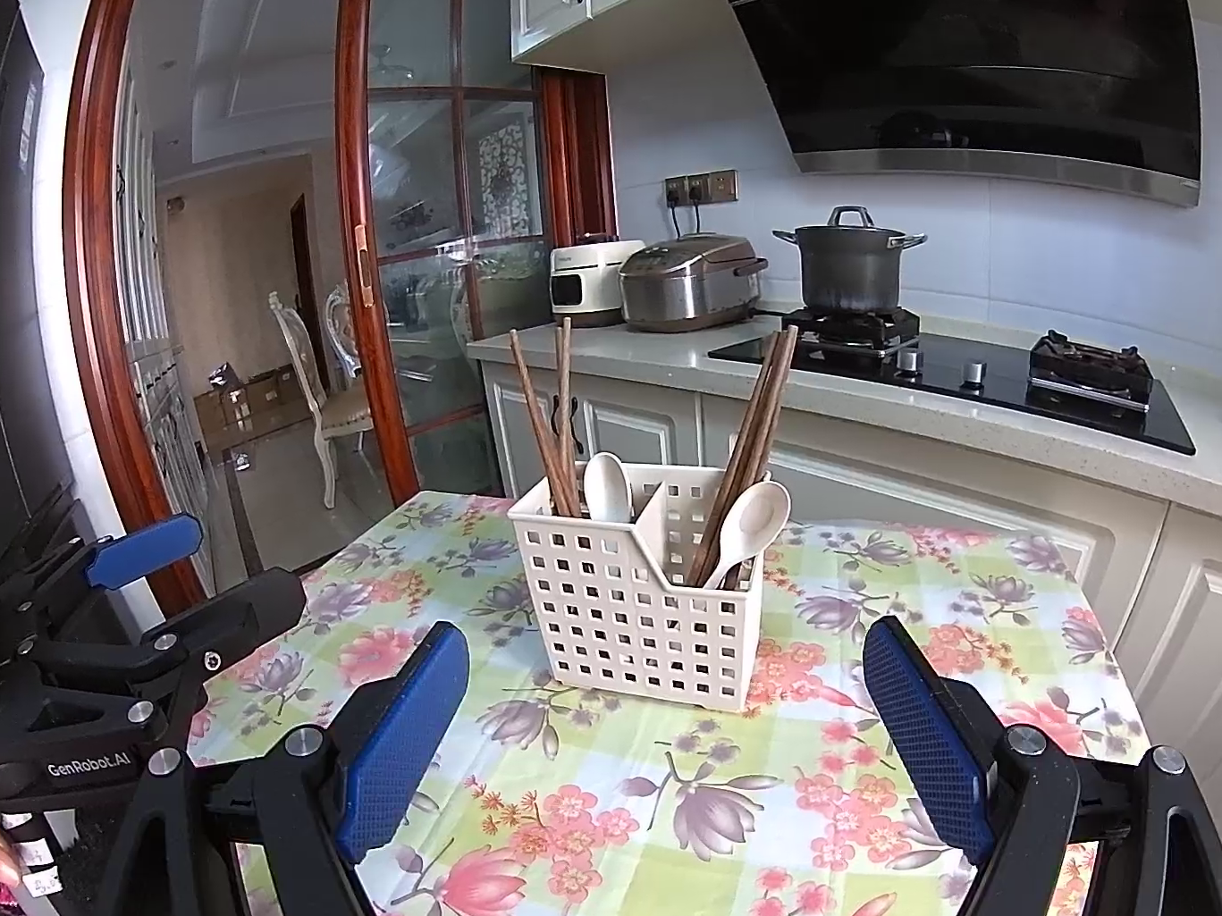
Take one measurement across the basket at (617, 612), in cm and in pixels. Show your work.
Physical span ≈ 16.0 cm
Edges: (628, 692), (639, 464)
Apparent span = sqrt((639 - 628)^2 + (692 - 464)^2) = 228 px
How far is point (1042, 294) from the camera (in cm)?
92.2
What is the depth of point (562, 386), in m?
0.38
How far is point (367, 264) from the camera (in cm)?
121.5
